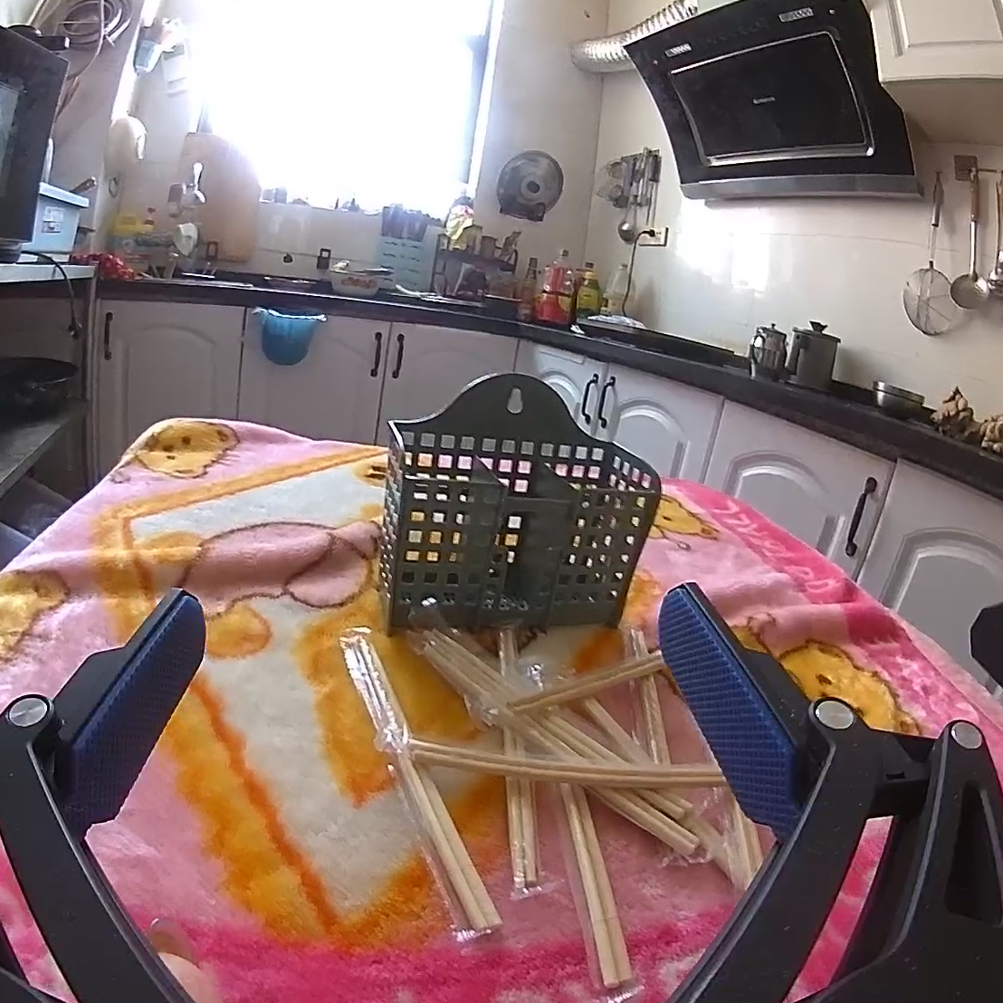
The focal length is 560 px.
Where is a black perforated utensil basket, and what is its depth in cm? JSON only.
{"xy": [512, 517], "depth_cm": 33.9}
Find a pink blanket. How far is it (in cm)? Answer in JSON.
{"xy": [261, 827], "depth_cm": 18.2}
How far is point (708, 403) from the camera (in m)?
0.997
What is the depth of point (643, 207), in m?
1.908
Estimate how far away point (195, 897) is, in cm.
14.1
